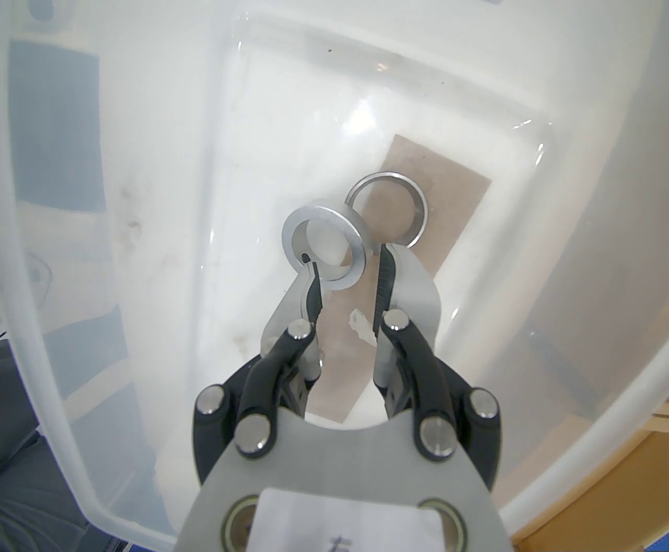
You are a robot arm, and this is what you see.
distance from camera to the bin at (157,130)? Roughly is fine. It's 5 in away.
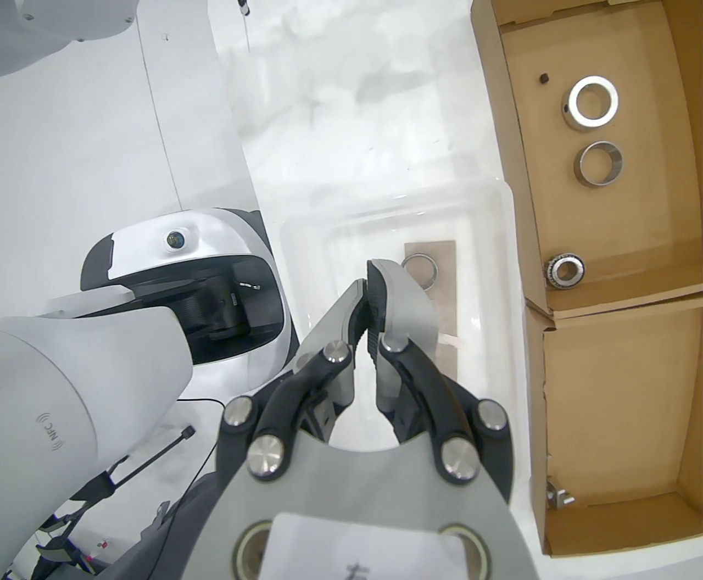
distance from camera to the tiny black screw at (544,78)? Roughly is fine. It's 10 in away.
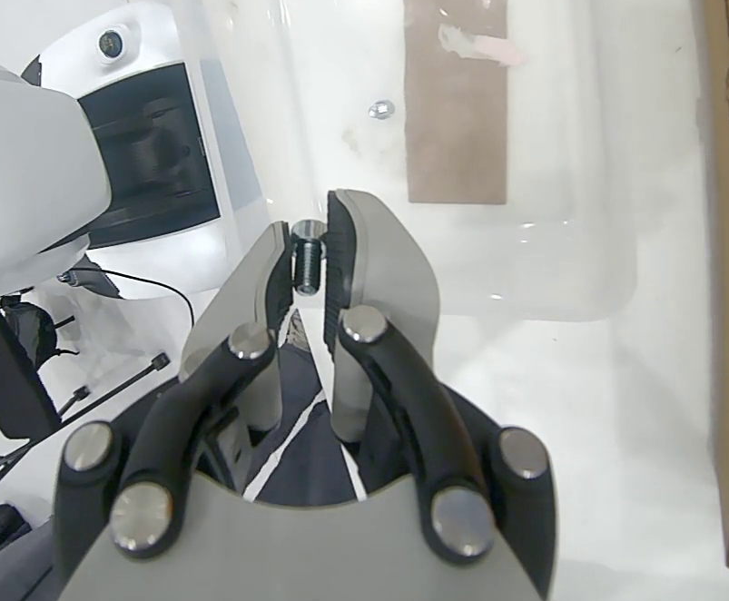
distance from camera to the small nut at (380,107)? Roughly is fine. It's 10 in away.
